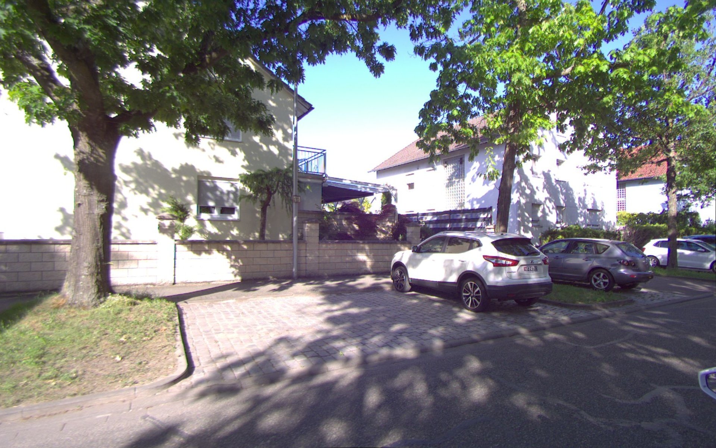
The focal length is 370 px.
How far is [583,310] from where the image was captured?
7662 mm

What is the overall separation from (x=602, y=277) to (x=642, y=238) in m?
15.4

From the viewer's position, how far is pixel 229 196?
514 inches

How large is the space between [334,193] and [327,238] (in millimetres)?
5971

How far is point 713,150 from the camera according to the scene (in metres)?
13.3

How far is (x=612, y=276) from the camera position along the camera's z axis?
33.5ft

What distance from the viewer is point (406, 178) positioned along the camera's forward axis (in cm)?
2897

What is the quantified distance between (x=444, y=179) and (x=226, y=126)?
20088 millimetres

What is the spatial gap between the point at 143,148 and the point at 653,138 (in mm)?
20073

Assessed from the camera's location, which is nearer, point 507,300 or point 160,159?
point 507,300

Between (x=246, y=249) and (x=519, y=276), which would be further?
(x=246, y=249)

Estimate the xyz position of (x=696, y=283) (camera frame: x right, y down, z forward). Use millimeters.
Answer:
(10838, 1744, 11841)

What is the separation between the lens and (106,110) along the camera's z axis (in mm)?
6178

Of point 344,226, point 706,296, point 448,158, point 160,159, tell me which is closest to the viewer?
point 706,296

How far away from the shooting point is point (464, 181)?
77.7 feet

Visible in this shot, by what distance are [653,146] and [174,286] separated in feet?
65.0

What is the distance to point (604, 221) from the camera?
25746mm

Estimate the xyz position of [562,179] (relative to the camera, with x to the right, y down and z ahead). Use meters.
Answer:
(12.64, -2.81, 22.96)

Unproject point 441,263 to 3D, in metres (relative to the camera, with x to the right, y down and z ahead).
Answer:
(1.84, 0.81, 8.34)

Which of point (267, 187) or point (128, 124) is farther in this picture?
point (267, 187)

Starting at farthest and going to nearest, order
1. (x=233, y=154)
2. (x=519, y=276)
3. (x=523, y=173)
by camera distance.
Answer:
(x=523, y=173) → (x=233, y=154) → (x=519, y=276)

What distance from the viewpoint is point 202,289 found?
8.59m

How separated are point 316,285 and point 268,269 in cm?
195
